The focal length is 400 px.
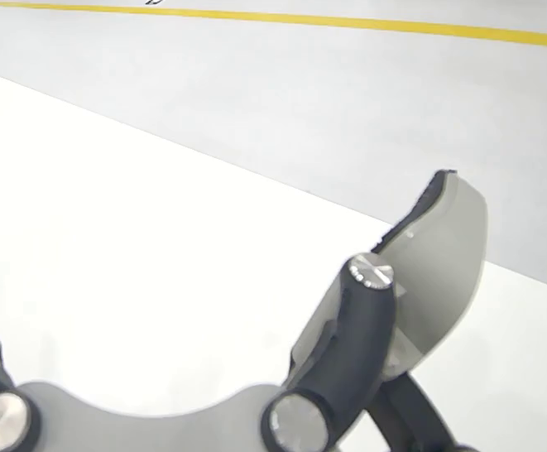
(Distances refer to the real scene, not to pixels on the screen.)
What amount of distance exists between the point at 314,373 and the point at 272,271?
10.78 inches

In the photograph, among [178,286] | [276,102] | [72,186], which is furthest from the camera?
[276,102]

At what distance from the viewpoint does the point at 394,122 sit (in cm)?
133.2

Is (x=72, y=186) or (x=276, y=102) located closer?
(x=72, y=186)

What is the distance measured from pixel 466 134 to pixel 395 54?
49.9 cm

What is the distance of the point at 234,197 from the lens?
0.40 metres

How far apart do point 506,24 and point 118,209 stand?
178.1 cm

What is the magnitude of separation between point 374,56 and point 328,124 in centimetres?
44.5

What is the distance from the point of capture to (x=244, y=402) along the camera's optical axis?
66mm

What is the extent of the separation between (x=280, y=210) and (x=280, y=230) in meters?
0.02

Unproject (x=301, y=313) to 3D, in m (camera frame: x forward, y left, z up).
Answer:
(0.322, -0.020, -0.063)

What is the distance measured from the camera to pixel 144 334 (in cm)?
32.2

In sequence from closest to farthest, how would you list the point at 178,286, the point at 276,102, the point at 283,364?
the point at 283,364, the point at 178,286, the point at 276,102

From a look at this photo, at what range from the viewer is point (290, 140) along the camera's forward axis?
1328 mm

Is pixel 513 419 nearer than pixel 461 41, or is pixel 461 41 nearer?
pixel 513 419

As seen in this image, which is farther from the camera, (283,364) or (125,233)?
(125,233)

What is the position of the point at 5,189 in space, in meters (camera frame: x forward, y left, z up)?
(0.442, 0.338, 0.040)

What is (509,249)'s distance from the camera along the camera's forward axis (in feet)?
3.42

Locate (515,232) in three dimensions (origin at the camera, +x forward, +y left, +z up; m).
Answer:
(1.068, -0.568, -0.008)

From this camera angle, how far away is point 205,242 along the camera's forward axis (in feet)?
1.21

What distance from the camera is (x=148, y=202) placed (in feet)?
1.33

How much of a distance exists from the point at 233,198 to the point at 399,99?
46.37 inches

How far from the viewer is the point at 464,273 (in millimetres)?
90
